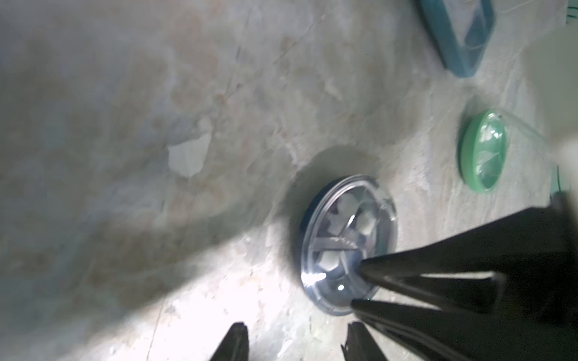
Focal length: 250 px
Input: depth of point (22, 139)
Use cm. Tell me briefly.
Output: Depth: 8.3 centimetres.
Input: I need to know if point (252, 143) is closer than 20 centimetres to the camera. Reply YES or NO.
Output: YES
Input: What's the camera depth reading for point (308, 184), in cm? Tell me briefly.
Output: The depth is 14.3 centimetres.
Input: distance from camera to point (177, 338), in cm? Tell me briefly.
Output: It's 11.3 centimetres away.
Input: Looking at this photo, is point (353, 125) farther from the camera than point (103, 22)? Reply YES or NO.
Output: YES
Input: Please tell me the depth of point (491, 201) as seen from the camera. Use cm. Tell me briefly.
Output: Around 28.3 centimetres.
